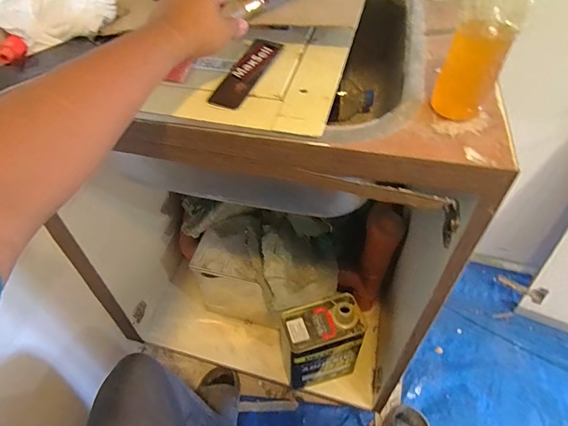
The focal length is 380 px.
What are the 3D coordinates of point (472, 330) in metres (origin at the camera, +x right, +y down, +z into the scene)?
(0.532, 0.330, 1.180)

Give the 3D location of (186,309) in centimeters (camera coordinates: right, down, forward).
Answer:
(-27.9, 26.9, 108.0)

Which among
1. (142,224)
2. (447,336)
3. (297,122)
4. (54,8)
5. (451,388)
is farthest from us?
(447,336)

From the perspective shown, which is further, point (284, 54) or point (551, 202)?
point (551, 202)

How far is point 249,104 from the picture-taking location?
0.428 m

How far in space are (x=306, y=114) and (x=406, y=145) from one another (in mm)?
107

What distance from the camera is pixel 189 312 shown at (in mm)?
1080

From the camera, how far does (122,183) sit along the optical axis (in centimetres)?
84.4

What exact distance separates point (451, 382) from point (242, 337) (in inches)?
21.93

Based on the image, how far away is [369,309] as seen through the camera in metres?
1.065

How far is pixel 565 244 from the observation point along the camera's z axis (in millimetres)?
1014

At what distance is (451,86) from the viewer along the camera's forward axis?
38.7 centimetres

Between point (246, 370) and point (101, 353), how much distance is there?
1.186ft

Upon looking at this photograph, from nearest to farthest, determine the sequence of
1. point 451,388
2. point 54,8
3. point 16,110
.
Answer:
point 16,110
point 54,8
point 451,388

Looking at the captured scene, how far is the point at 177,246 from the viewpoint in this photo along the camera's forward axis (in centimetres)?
110.5

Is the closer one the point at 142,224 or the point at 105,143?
the point at 105,143

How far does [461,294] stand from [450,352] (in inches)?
7.46

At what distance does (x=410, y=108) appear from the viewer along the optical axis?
422mm

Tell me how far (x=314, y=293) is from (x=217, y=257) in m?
0.240

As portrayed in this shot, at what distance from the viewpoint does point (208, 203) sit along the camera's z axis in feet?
3.029

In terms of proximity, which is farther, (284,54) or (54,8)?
(54,8)

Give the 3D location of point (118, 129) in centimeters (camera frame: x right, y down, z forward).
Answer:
(-14.7, -7.4, 32.2)

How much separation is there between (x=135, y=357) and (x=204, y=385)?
446 millimetres
